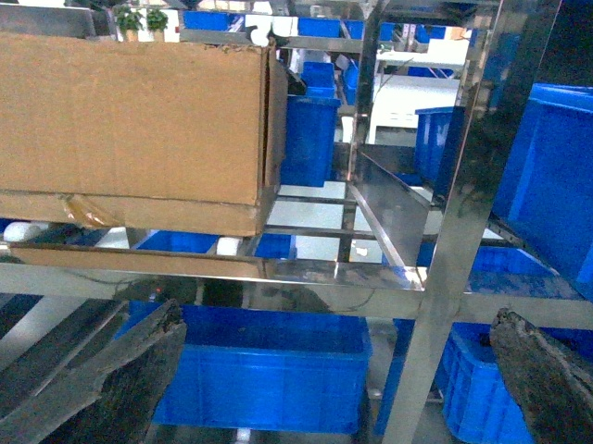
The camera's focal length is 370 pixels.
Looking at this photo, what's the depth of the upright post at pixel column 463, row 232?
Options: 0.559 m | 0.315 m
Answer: 0.315 m
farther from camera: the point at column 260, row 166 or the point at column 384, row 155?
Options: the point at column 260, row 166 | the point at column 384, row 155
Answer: the point at column 384, row 155
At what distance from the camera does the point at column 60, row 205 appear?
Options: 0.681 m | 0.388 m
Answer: 0.388 m
